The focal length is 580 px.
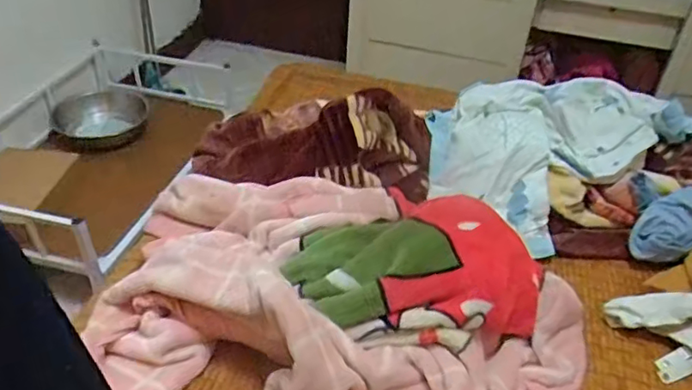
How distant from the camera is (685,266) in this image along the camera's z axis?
1314 mm

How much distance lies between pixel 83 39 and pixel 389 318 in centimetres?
198.0

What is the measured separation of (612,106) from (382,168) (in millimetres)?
627

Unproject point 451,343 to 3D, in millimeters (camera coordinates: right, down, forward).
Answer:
(182, 257, 1000)

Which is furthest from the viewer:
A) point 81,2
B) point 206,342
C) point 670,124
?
point 81,2

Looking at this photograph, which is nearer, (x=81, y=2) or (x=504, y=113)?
(x=504, y=113)

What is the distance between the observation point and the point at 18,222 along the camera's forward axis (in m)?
1.63

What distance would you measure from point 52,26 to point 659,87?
2359 mm

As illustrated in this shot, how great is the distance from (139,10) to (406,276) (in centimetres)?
212.2

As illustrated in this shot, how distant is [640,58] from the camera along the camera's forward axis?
238.3cm

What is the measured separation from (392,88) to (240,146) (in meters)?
0.77

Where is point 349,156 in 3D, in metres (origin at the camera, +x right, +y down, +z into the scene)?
(0.007, -0.091, 1.390)

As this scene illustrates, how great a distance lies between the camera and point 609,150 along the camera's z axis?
1.48 m

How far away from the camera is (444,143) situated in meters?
1.48

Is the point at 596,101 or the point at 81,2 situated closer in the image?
the point at 596,101

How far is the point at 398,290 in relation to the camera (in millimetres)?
999

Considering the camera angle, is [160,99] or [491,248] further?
[160,99]

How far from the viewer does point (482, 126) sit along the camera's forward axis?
55.32 inches

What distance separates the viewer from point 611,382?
112.4 centimetres

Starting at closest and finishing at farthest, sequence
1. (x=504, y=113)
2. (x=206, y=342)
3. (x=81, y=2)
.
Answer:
1. (x=206, y=342)
2. (x=504, y=113)
3. (x=81, y=2)

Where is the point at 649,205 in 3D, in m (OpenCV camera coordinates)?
(0.753, 0.027, 1.430)

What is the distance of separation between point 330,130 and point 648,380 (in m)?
0.87

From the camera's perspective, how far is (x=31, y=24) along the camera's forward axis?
2.15m
